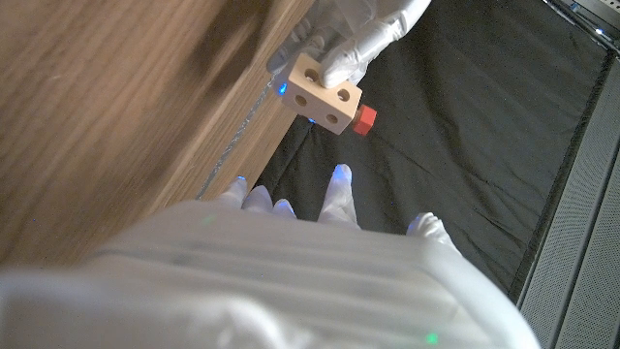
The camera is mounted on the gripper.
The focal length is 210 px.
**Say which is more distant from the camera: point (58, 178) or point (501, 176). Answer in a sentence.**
In terms of distance to the camera, between point (58, 178) and point (501, 176) the larger belongs to point (501, 176).

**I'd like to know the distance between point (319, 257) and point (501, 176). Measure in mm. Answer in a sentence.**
A string stretched from point (319, 257) to point (501, 176) would measure 874 mm.

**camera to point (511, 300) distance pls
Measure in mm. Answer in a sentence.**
In camera coordinates, point (511, 300) has a depth of 646 mm.

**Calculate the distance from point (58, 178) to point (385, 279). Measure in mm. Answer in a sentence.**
Point (58, 178) and point (385, 279) sit about 212 mm from each other.

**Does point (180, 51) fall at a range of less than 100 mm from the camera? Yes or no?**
no

